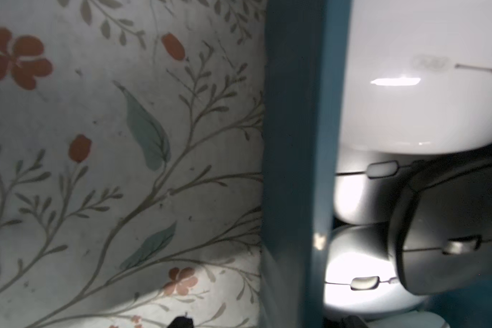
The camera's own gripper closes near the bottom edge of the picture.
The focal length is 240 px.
The lateral correction needed for the white mouse at 365,292 is to the right.
The forward offset of the white mouse at 365,292 from the gripper's fingertips along the tool axis is 0.03 m.
